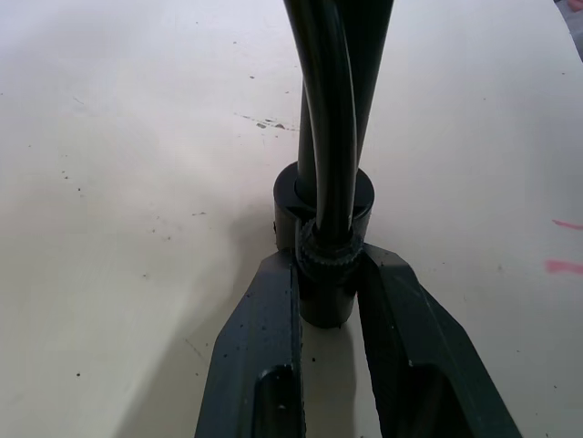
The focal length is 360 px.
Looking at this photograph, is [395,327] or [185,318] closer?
[395,327]

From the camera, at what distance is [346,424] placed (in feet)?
0.277

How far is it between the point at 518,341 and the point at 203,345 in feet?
0.285

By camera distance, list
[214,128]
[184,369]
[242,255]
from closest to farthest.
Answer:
[184,369] < [242,255] < [214,128]

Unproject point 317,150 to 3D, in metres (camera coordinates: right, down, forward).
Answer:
(0.004, -0.012, 0.064)

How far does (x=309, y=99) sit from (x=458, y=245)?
0.085m

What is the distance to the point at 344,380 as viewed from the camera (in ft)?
0.299

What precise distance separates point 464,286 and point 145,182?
0.366ft

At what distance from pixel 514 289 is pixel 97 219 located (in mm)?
135

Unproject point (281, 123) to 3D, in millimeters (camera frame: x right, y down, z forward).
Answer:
(-6, -40, 152)

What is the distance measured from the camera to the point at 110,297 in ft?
0.333

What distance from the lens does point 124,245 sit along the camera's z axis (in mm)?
112

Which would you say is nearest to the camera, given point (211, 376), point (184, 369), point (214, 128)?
point (211, 376)

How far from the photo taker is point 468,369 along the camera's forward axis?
0.061 meters

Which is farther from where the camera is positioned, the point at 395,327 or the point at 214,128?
the point at 214,128

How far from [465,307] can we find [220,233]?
0.078 meters

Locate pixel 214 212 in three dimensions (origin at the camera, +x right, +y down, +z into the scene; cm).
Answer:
(-2.7, -0.2, 12.1)

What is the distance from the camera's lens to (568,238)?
12.4 cm

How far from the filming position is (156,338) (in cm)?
9.5

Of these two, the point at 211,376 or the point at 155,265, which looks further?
the point at 155,265

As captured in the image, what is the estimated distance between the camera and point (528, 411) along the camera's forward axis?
8.9cm

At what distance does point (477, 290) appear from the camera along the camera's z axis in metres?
0.109

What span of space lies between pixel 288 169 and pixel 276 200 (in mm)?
10
